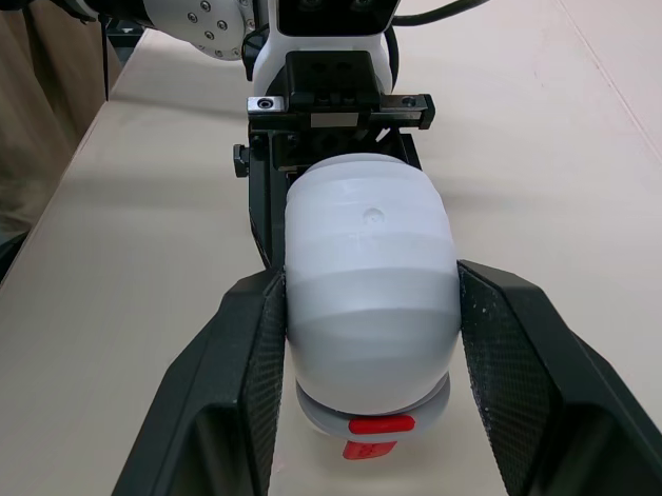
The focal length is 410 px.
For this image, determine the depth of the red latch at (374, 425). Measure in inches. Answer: It's about 3.7 in away.
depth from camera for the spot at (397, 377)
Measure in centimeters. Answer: The depth is 8.7 cm.
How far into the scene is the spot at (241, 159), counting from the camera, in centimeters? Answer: 18.5 cm, roughly.
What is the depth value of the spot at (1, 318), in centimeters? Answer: Estimated at 19.4 cm.
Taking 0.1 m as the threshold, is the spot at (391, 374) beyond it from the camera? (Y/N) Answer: N.
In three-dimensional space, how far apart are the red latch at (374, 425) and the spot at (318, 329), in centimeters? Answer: Just about 2.8 cm.
